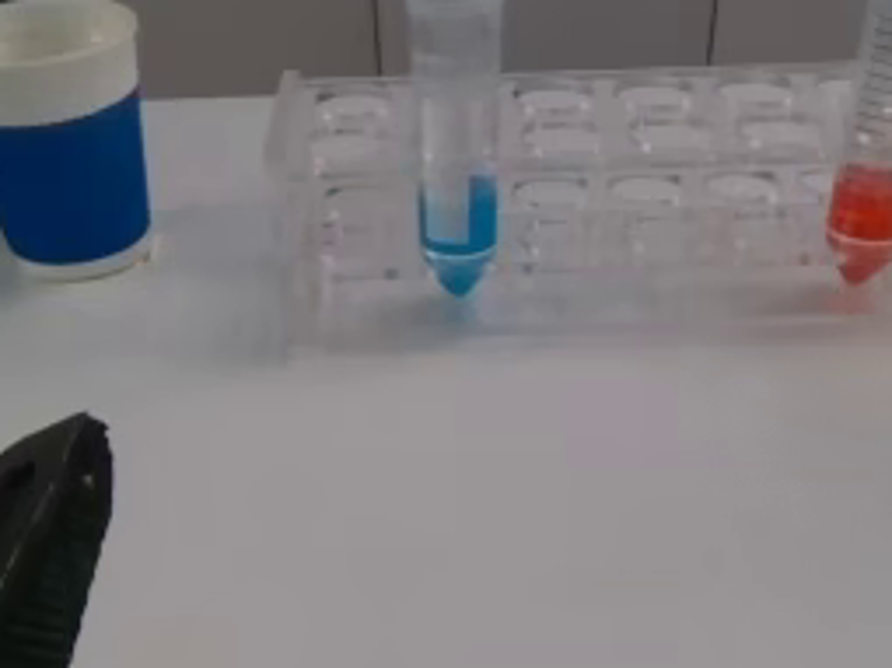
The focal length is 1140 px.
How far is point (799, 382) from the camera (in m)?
0.391
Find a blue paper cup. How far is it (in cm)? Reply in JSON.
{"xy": [78, 218], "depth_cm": 44.1}
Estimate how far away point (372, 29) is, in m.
1.362
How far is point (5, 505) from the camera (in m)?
0.101
